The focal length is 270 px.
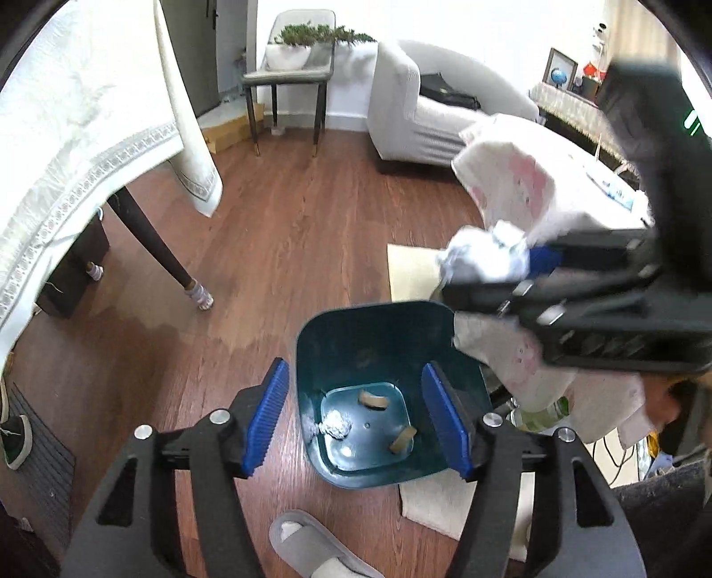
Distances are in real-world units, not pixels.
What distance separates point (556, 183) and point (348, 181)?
1.015 m

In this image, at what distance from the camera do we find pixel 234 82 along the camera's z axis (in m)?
2.095

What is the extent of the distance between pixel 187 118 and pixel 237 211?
2.069 ft

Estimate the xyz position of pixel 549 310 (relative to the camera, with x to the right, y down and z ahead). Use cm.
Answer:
(7.3, 0.6, 8.2)

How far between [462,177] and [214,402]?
618 mm

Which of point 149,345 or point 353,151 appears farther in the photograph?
point 353,151

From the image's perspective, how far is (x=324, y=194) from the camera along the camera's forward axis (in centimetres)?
100.4

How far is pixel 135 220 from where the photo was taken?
0.369m

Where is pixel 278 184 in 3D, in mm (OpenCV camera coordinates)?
(-310, -455, 1032)

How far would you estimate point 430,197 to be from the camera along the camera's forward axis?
106.6cm

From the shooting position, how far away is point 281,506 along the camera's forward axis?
401 mm

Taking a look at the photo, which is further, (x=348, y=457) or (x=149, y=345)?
(x=149, y=345)

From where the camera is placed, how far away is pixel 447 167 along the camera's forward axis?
49.09 inches

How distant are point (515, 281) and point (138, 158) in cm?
41.7

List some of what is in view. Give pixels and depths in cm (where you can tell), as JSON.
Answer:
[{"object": "pale tablecloth", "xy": [85, 147]}, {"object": "grey slipper", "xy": [307, 547]}, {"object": "wooden floor", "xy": [285, 231], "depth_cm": 85.6}, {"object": "small foil ball", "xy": [337, 428], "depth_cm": 49.2}, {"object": "dark teal trash bin", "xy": [378, 338], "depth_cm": 43.9}, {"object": "covered sofa", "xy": [418, 120], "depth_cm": 88.6}]

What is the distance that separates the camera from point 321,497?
423mm

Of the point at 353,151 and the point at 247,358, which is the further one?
the point at 353,151

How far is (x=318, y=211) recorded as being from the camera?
0.931m
